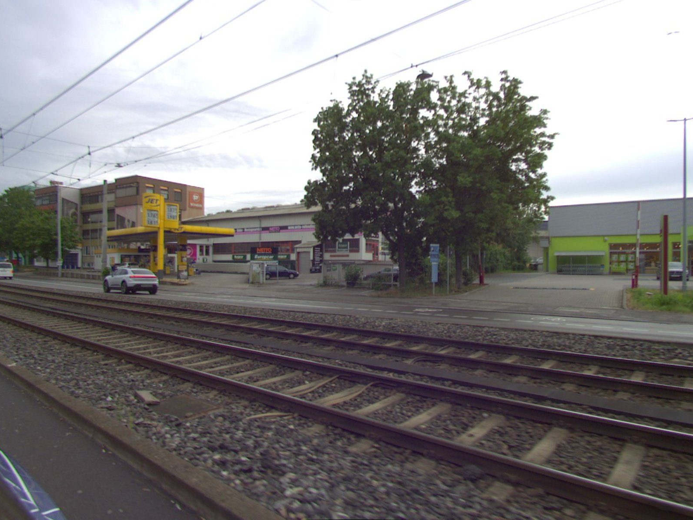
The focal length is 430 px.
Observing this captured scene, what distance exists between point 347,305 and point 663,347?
47.0ft

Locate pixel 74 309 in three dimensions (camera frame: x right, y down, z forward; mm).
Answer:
(-11296, 1987, 18330)

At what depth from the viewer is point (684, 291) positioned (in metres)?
20.1

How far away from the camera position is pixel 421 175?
22.5 m

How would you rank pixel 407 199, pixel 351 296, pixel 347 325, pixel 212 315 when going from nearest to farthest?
pixel 347 325, pixel 212 315, pixel 407 199, pixel 351 296

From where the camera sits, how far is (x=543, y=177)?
21457 millimetres

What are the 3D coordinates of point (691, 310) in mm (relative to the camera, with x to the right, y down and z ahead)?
(12117, 1725, 14855)

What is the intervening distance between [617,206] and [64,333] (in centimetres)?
5026

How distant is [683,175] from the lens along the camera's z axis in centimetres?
2035

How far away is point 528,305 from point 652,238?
1377 inches

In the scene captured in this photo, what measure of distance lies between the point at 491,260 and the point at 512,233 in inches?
400

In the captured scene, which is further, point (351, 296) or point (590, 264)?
point (590, 264)

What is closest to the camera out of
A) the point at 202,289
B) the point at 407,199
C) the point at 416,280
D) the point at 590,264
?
the point at 407,199

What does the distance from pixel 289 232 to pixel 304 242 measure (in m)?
3.69

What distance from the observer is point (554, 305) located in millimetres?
18253

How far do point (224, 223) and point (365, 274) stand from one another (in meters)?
52.0

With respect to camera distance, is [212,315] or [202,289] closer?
[212,315]

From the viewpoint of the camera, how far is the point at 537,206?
23506 mm

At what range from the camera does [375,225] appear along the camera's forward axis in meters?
22.7

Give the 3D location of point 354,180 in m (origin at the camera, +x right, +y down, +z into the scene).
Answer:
(0.39, -4.01, 22.24)

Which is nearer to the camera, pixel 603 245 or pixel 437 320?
pixel 437 320

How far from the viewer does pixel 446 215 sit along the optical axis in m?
20.4

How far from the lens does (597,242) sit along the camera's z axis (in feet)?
153
